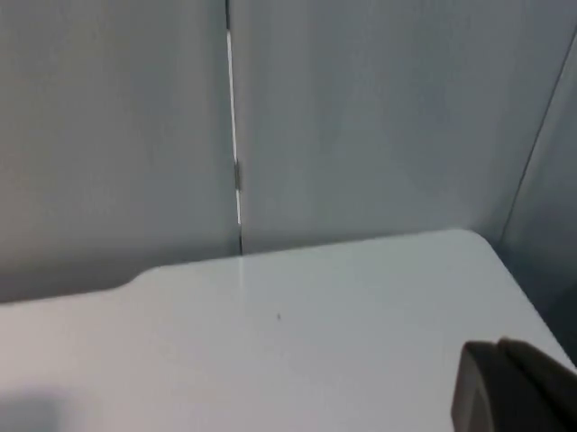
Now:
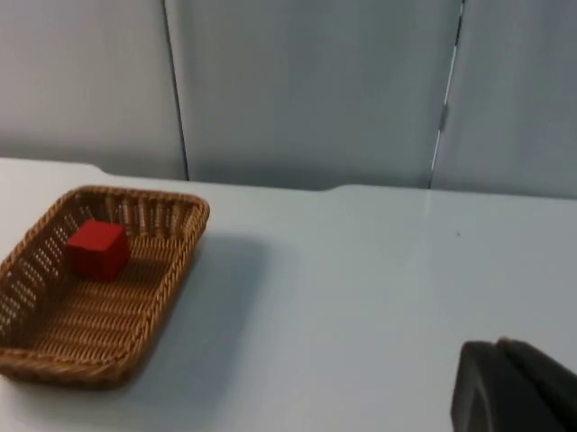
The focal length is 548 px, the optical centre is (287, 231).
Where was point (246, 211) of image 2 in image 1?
[28, 339]
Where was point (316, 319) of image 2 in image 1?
out of view
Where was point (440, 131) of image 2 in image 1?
[238, 191]
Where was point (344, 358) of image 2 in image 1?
out of view
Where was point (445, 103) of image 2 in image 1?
[236, 161]
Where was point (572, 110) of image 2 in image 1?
[363, 151]
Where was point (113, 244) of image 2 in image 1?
out of view
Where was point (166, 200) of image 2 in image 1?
out of view
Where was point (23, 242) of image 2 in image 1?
out of view
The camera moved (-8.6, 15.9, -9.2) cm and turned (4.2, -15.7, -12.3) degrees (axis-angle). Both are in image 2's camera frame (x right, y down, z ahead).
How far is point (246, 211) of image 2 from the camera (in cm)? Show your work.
In image 1: (28, 339)
Lens distortion: small
With the camera's turn undone = (28, 339) rotated by (-4.2, 15.7, 12.3) degrees = (172, 331)
Disparity in y = 331 - 211 = 120 px
Pixels from centre = 331 - 231 = 100 px
Depth = (focal length × move down - pixels from centre × move ahead) / disparity = (548 × 15.9 - 100 × (-9.2)) / 120 = (8713.2 - (-920)) / 120 = 9633.2 / 120 = 80.3 cm
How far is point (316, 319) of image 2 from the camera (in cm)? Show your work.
In image 1: out of view, so can't triangulate
Depth ≈ 62.5 cm
